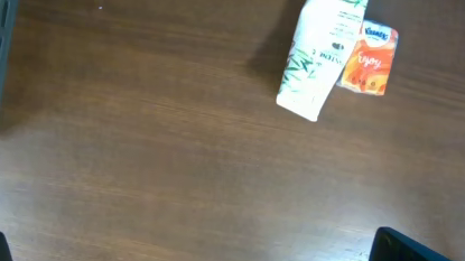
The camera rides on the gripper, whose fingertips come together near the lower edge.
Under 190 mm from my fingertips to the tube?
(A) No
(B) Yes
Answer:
(A)
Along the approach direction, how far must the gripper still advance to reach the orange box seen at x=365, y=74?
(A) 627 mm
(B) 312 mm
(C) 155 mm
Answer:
(B)
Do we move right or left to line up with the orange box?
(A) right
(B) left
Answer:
(A)
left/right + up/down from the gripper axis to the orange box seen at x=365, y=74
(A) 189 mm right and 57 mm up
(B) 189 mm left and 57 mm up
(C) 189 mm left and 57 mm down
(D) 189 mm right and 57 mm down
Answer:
(D)
